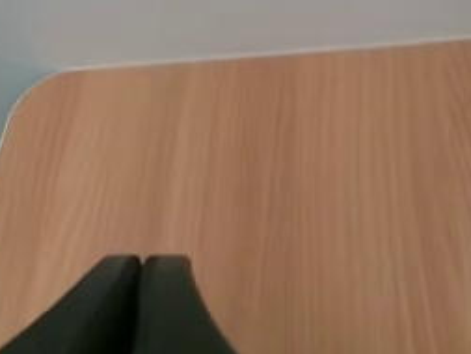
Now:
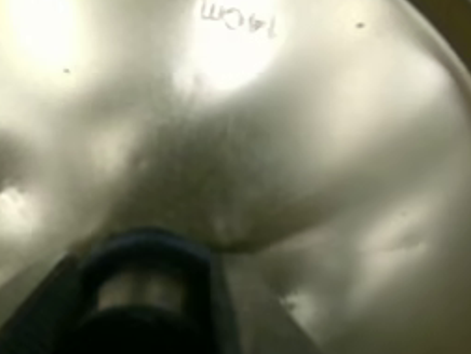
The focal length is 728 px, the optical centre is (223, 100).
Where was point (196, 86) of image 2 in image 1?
out of view
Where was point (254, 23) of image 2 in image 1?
out of view
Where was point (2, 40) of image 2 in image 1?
out of view
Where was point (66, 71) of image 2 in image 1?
out of view
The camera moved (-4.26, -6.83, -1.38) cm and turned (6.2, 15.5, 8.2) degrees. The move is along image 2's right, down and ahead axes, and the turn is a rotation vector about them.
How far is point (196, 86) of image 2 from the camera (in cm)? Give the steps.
Match in image 1: out of view, so can't triangulate
Depth by eye ≈ 14.6 cm
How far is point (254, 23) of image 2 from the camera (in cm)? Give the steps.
Match in image 1: out of view, so can't triangulate
Depth by eye ≈ 14.6 cm
